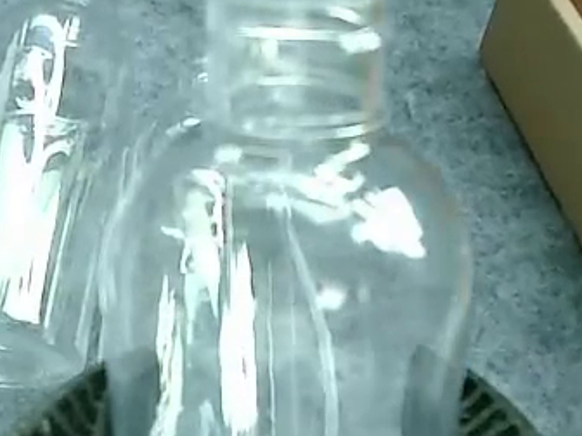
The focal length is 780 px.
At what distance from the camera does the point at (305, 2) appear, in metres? 0.255
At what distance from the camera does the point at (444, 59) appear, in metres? 0.249
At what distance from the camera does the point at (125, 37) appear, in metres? 0.238
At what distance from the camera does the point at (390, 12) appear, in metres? 0.258
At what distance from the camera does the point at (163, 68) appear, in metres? 0.233
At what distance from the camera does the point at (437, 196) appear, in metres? 0.215
